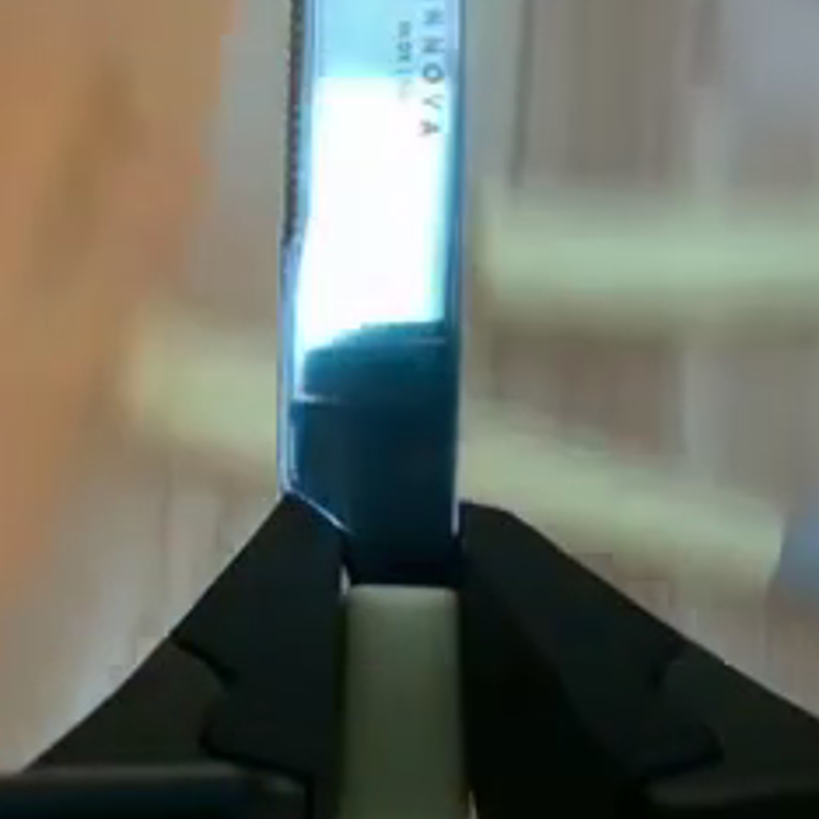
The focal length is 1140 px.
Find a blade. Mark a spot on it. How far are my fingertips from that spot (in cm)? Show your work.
Where the fingertips would meet: at (393, 551), depth ≈ 11.0 cm
Blade: at (372, 218), depth ≈ 10.0 cm
Ahead = object depth - fingertip depth = 10.0 - 11.0 = -1.0 cm
Right of the fingertips ≈ -0.3 cm
Down from the fingertips ≈ -3.1 cm
Total distance = √(ahead² + right² + down²) = √((-1.0)² + (-0.3)² + (-3.1)²) = 3.3 cm
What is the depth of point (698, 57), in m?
0.229
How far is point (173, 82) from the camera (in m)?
0.218
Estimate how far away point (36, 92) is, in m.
0.216
